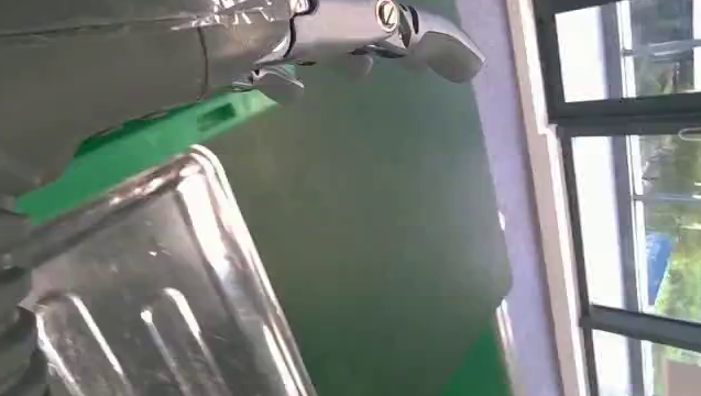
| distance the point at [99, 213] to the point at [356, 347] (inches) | 11.7 |
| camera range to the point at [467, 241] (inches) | 24.5 |
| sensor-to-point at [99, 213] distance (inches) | 8.5 |
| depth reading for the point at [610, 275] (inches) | 111.7 |
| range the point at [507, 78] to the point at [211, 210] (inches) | 87.8 |
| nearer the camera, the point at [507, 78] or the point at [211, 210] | point at [211, 210] |
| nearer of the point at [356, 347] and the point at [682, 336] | point at [356, 347] |
